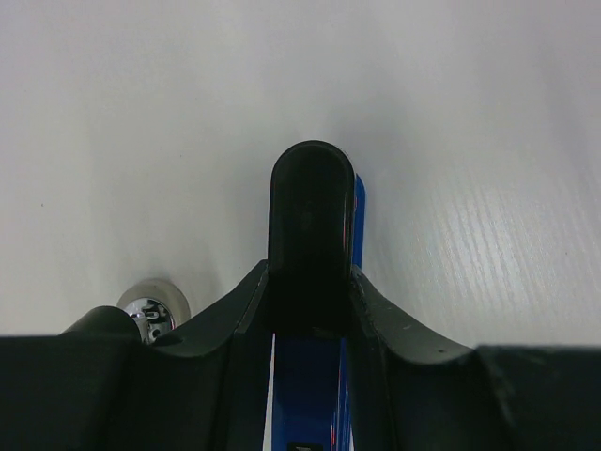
[request] Please report how much more distance separates the camera from the spot at pixel x=470, y=254 than from the spot at pixel x=296, y=349.
A) 1.2cm B) 4.7cm C) 2.4cm
[reply] B) 4.7cm
[request] More than 30cm between the camera and the spot at pixel x=108, y=14?
A) No B) Yes
[reply] A) No
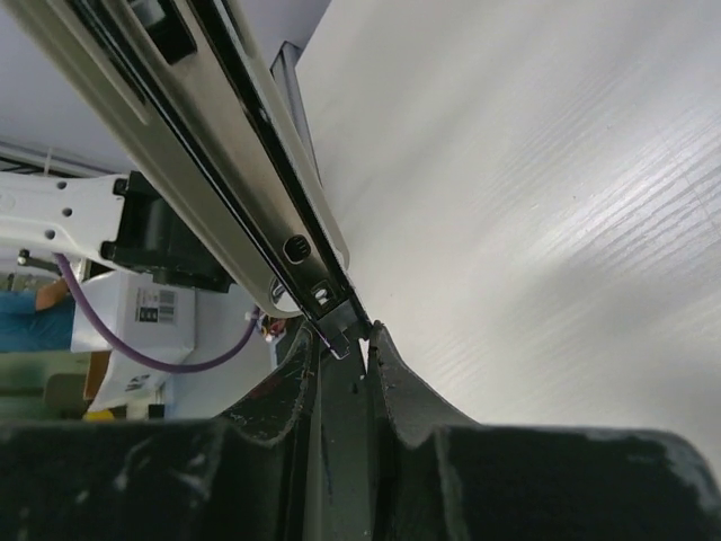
[request] Please report how much more distance separates the camera from the spot at pixel x=16, y=180 than from the spot at pixel x=693, y=72.
A) 22.3cm B) 59.4cm C) 36.4cm D) 13.6cm
[reply] D) 13.6cm
[request] More than 8cm between the camera and the spot at pixel x=611, y=300?
A) No B) Yes
[reply] B) Yes
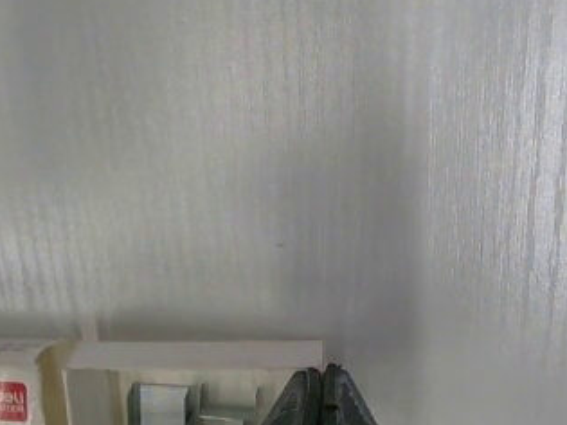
[request] More than 20cm between the camera and the spot at pixel x=364, y=269?
A) Yes B) No
[reply] B) No
